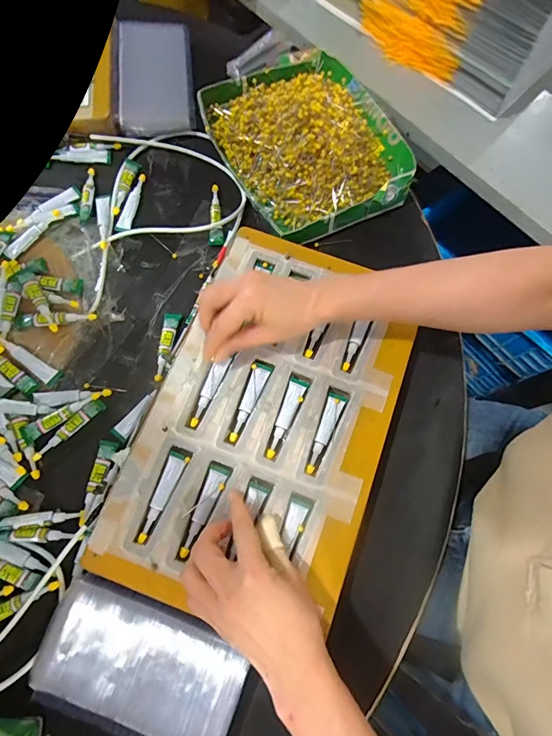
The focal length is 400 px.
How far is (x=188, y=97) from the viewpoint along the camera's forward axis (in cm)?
52.0

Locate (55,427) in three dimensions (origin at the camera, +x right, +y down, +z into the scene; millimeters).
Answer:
(-222, 60, 401)

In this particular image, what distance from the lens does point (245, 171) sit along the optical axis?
49.6 cm

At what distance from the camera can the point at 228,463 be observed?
37.6 cm

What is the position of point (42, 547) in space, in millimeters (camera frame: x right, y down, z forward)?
(-218, 168, 374)

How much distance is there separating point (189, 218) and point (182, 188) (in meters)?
0.058

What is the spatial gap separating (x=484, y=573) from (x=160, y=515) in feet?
0.873

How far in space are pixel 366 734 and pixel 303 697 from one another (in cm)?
4.8

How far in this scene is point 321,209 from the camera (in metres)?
0.485

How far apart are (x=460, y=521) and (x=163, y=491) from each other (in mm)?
321

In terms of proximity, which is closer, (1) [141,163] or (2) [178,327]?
(2) [178,327]

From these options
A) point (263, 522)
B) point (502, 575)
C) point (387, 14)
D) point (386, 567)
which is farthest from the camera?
point (387, 14)

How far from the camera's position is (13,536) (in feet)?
1.211

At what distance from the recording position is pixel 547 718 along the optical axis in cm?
19.7

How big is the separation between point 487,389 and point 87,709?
911mm

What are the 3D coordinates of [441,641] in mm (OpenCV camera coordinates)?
(172, 284, 414)

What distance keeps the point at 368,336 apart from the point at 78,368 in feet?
1.027

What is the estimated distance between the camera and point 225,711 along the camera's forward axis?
13.36 inches

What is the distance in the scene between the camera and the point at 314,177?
0.478m

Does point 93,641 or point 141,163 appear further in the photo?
point 141,163

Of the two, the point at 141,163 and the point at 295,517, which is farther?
the point at 141,163

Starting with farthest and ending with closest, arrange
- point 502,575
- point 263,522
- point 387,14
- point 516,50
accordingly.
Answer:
point 387,14
point 516,50
point 263,522
point 502,575

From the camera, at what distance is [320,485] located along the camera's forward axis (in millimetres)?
369
